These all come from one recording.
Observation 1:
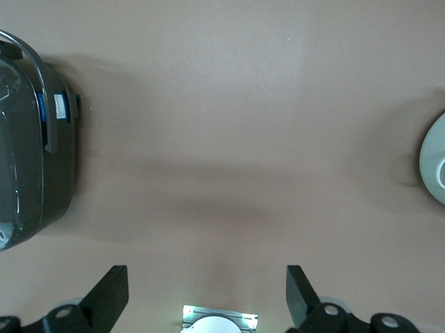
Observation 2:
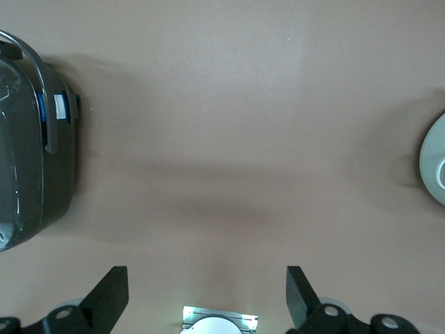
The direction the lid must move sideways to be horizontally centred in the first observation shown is right.
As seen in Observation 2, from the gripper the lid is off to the left.
